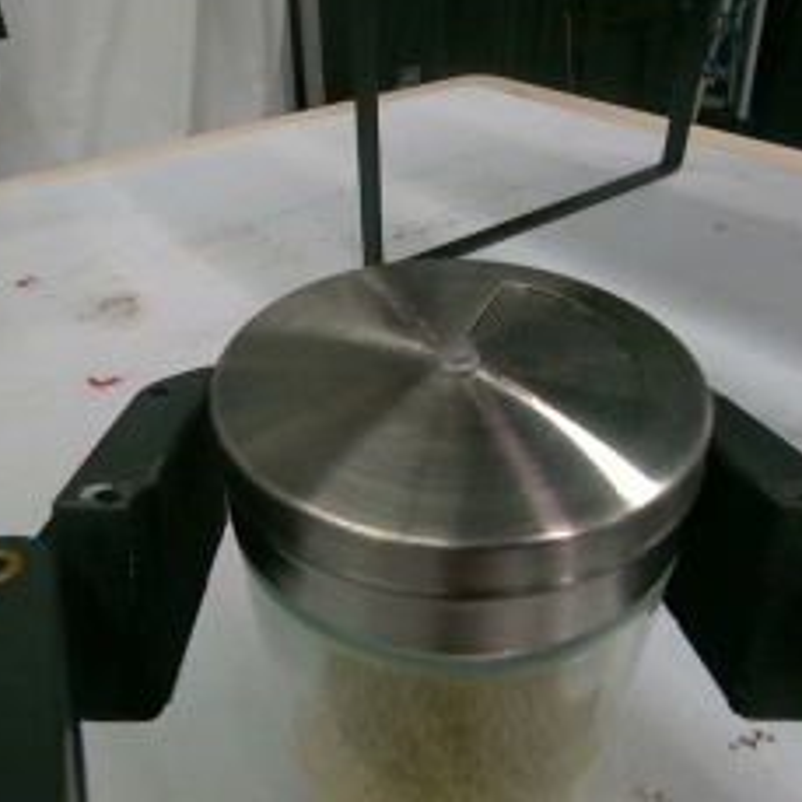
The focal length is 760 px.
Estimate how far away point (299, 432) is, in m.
0.076
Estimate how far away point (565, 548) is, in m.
0.065
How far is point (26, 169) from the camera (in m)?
1.567
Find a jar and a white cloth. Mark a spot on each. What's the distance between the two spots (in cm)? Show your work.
Jar: at (460, 408), depth: about 7.8 cm
White cloth: at (141, 57), depth: about 154.1 cm
Offset across the image: about 78.6 cm
Depth offset = 154.1 - 7.8 = 146.3 cm
Total distance = sqrt(offset across the image^2 + depth offset^2) = sqrt(78.6^2 + 146.3^2) = 166.1 cm
